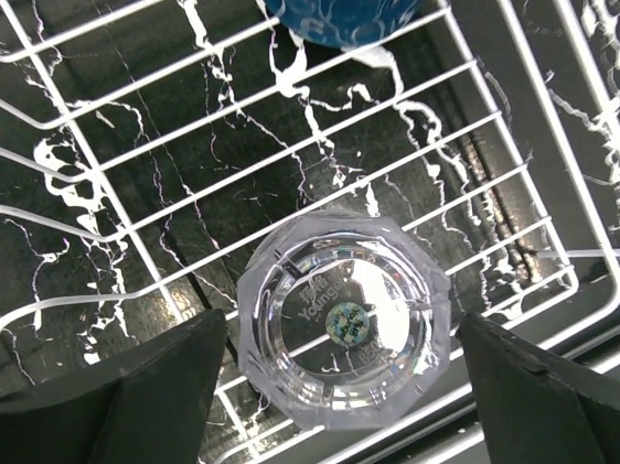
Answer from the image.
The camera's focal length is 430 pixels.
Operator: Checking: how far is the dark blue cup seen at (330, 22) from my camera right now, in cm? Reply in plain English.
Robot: Maybe 19.5 centimeters.
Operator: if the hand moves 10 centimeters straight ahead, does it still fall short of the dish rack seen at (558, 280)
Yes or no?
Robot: No
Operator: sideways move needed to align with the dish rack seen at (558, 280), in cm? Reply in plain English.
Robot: From here, 12.5 centimeters to the right.
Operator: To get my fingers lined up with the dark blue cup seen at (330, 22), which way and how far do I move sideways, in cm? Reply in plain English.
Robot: 0.8 centimeters to the left to line up with the dark blue cup seen at (330, 22).
